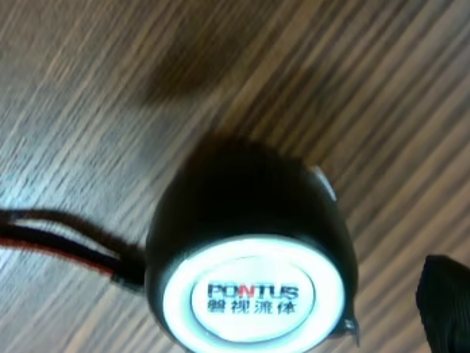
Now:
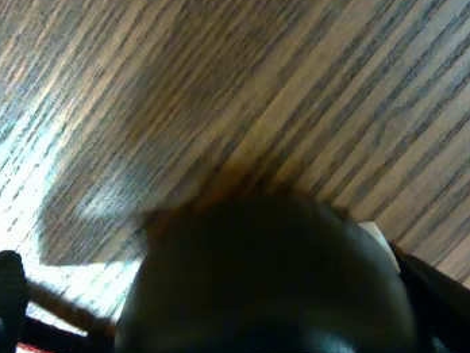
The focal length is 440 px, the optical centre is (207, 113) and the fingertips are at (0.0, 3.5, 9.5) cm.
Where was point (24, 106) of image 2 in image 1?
[69, 96]
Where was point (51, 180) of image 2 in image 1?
[89, 149]
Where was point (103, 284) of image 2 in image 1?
[129, 221]
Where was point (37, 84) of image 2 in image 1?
[78, 80]
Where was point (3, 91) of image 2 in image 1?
[53, 86]
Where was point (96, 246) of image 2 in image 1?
[123, 194]
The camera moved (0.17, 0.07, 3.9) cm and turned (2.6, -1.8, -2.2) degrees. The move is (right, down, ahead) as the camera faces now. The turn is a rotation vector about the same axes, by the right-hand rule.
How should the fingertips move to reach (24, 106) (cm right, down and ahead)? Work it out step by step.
In image 1: (69, 96)
Lens distortion: small
With the camera's turn undone = (69, 96) rotated by (-2.6, 1.8, 2.2) degrees = (85, 111)
Disparity in x = 85 - 24 = 61 px
Pixels from centre = 85 - 207 = -122 px
Depth = (focal length * move right - pixels from centre * move ahead) / disparity = (440 * 0.17 - (-122) * 3.9) / 61 = (74.8 - (-475.8)) / 61 = 550.6 / 61 = 9.0 cm
Right of the camera = (x - centre x) * depth / focal length = (24 - 207) * 9.0 / 440 = -3.7 cm
Down from the camera = (y - centre y) * depth / focal length = (106 - 113) * 9.0 / 440 = -0.1 cm
Offset = (right, down, depth) - fingertips = (-3.7, -0.1, 9.0) - (0.0, 3.5, 9.5) = (-3.7, -3.6, -0.5) cm
Between the fingers? no
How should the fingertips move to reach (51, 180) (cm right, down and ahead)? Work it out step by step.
In image 1: (89, 149)
Lens distortion: small
With the camera's turn undone = (89, 149) rotated by (-2.6, 1.8, 2.2) degrees = (102, 165)
Disparity in x = 102 - 51 = 51 px
Pixels from centre = 102 - 207 = -105 px
Depth = (focal length * move right - pixels from centre * move ahead) / disparity = (440 * 0.17 - (-105) * 3.9) / 51 = (74.8 - (-409.5)) / 51 = 484.3 / 51 = 9.5 cm
Right of the camera = (x - centre x) * depth / focal length = (51 - 207) * 9.5 / 440 = -3.4 cm
Down from the camera = (y - centre y) * depth / focal length = (180 - 113) * 9.5 / 440 = 1.4 cm
Offset = (right, down, depth) - fingertips = (-3.4, 1.4, 9.5) - (0.0, 3.5, 9.5) = (-3.4, -2.1, 0.0) cm
Between the fingers? no
